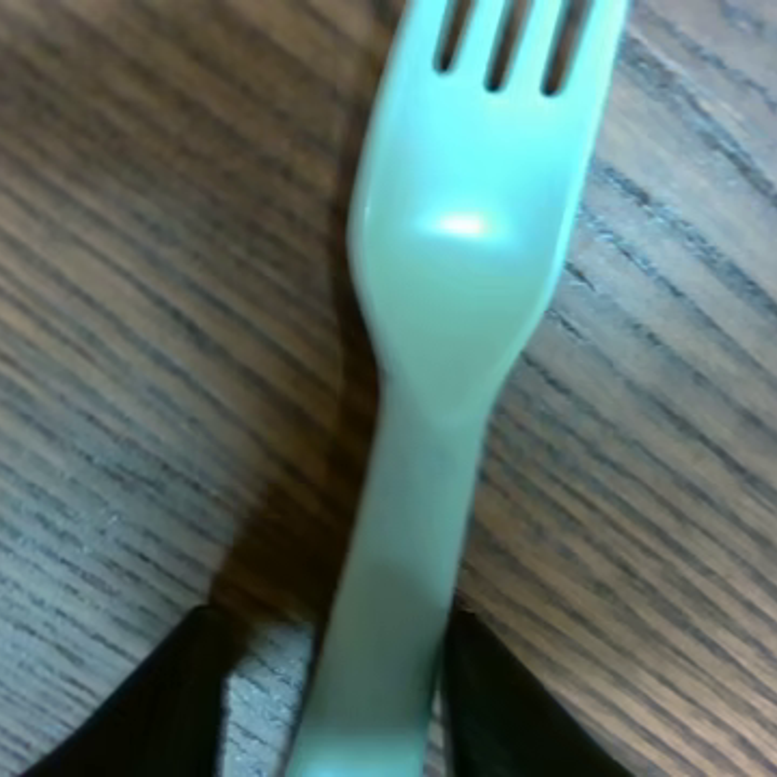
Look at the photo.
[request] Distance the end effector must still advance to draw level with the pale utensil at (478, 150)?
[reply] 0.013 m
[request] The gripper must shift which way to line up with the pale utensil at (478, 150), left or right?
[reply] Right
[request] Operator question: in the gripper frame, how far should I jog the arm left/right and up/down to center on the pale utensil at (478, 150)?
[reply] Right: 0.017 m and up: 0.062 m
